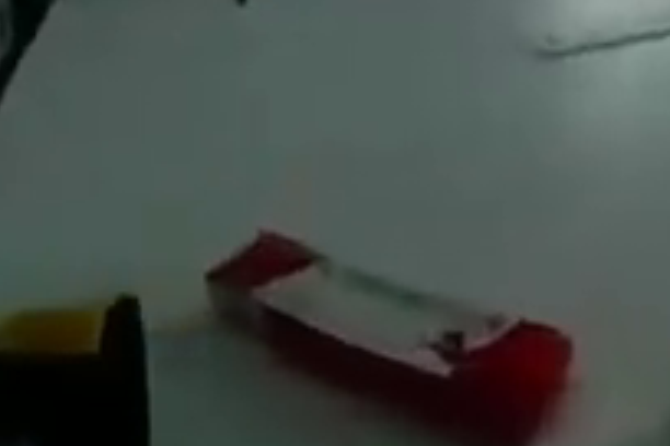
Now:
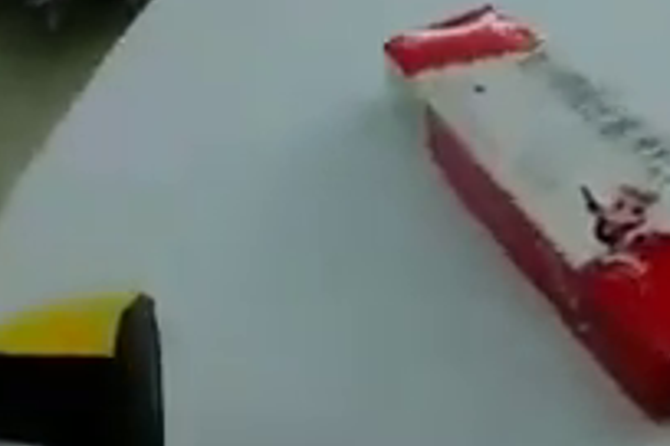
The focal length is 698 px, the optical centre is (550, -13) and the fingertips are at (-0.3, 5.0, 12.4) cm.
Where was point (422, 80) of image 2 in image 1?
[254, 293]
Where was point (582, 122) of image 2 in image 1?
[384, 300]
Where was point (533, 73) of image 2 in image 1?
[332, 275]
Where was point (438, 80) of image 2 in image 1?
[267, 291]
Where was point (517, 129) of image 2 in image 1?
[345, 310]
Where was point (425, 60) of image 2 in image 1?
[252, 281]
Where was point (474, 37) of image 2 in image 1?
[275, 259]
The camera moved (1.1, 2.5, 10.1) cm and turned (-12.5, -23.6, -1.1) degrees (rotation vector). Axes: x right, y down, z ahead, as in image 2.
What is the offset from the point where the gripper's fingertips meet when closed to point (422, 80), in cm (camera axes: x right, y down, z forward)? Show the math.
In image 1: (254, 293)
Lens distortion: too large to triangulate
Estimated depth ~ 19.4 cm
Right of the camera = (x - centre x) * depth / focal length = (422 - 550) * 19.4 / 698 = -3.6 cm
Down from the camera = (y - centre y) * depth / focal length = (80 - (-13)) * 19.4 / 698 = 2.6 cm
From the fingertips = (right, down, depth) - fingertips = (-3.6, 2.6, 19.4) - (-0.3, 5.0, 12.4) = (-3.3, -2.4, 7.0) cm
Is that point where the fingertips would close? no
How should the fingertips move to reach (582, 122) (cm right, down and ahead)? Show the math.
In image 1: (384, 300)
Lens distortion: too large to triangulate
Estimated depth ~ 16.8 cm
Right of the camera = (x - centre x) * depth / focal length = (582 - 550) * 16.8 / 698 = 0.8 cm
Down from the camera = (y - centre y) * depth / focal length = (122 - (-13)) * 16.8 / 698 = 3.2 cm
From the fingertips = (right, down, depth) - fingertips = (0.8, 3.2, 16.8) - (-0.3, 5.0, 12.4) = (1.1, -1.8, 4.4) cm
Is that point where the fingertips would close? no
